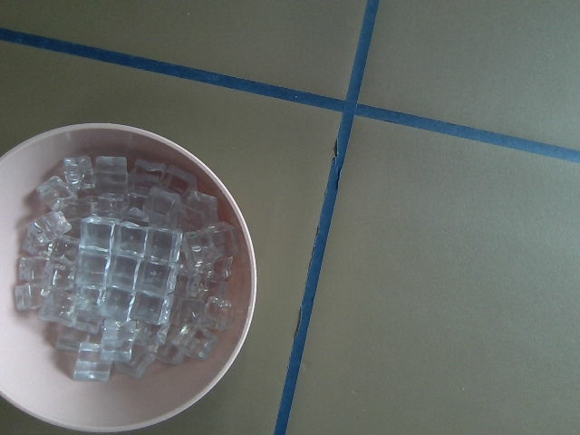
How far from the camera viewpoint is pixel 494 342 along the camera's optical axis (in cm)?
37.4

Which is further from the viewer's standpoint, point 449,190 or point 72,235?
point 449,190

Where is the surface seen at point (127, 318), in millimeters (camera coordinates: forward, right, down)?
(314, -123, 77)

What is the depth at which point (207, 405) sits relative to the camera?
373 millimetres

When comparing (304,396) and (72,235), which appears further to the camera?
(304,396)

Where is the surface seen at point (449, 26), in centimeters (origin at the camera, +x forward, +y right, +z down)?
(36.2, 13.7, -16.4)

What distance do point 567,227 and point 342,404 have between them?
0.255 metres

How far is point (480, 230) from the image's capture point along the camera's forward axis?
37.0 cm

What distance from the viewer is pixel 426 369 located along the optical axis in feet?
1.228

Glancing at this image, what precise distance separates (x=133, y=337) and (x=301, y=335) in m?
0.140

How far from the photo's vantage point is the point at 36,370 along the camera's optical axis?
0.306 m

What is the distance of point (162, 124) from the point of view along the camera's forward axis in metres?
0.363

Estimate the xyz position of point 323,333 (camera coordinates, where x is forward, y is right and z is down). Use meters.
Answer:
(0.372, 0.029, 0.105)

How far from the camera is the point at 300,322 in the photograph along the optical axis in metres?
0.371

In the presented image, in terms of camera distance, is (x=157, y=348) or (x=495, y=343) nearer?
(x=157, y=348)

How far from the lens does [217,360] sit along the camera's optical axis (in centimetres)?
29.4

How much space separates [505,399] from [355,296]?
16.5 centimetres

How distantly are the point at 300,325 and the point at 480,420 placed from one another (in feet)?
0.606

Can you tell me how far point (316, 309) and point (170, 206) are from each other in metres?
0.155

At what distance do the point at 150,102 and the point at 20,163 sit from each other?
4.70 inches

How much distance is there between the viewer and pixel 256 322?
37.1cm
